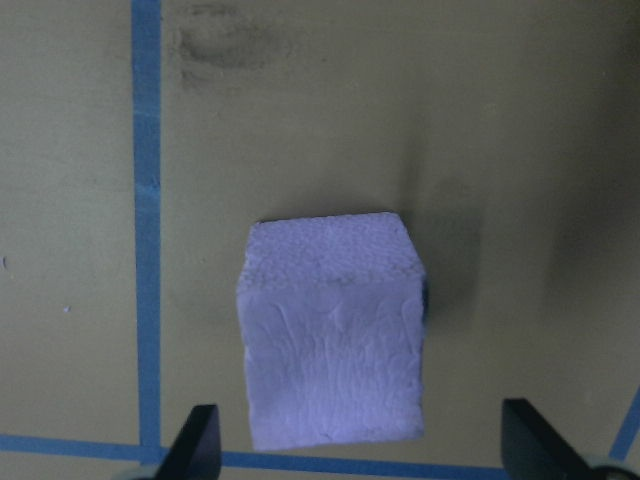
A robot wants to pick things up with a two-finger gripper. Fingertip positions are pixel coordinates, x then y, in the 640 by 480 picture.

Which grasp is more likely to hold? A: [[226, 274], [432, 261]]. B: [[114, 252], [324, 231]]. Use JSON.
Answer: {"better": "A", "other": "finger_hits_object"}

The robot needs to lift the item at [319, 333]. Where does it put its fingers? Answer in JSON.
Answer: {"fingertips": [[224, 325], [438, 312]]}

